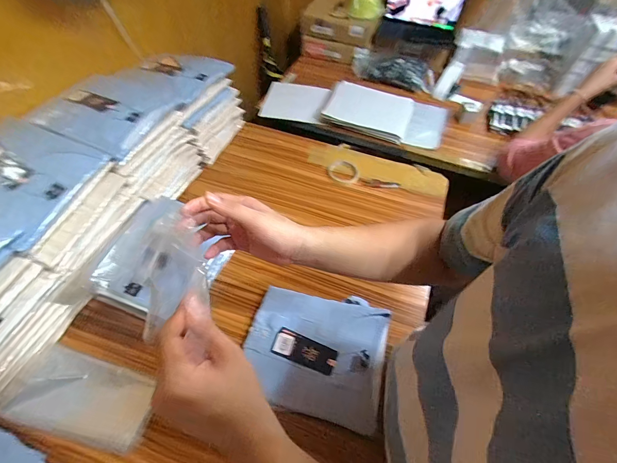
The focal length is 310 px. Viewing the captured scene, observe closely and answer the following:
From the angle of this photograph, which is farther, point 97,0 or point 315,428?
point 97,0

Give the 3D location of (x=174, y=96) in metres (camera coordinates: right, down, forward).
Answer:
(-0.305, -0.310, 0.711)

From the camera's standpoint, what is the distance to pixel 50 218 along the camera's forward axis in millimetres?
515

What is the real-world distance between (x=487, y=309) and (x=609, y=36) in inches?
46.66

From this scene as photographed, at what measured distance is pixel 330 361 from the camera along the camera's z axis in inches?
22.32

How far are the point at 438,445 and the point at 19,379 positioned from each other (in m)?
0.667

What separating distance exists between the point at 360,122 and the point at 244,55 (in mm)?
640

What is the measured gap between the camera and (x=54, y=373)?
0.549 meters

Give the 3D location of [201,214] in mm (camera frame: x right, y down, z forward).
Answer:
(-138, -22, 401)

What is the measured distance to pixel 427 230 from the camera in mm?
433

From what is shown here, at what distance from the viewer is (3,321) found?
1.643 feet

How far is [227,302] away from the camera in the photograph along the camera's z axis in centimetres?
65.8

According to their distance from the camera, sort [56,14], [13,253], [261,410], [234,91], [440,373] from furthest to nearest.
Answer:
1. [234,91]
2. [56,14]
3. [13,253]
4. [440,373]
5. [261,410]

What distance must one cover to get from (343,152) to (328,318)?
51.7 cm

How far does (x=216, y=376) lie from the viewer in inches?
10.62

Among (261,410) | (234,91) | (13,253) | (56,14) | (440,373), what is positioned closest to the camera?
(261,410)

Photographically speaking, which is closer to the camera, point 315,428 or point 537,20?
point 315,428

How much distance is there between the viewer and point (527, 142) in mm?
798

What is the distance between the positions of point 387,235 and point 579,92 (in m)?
0.746

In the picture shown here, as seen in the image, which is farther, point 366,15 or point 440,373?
point 366,15

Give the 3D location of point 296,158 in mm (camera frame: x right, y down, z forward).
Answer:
(-36, -217, 917)

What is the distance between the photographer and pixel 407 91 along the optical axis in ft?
3.669

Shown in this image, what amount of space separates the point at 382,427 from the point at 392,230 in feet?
1.071
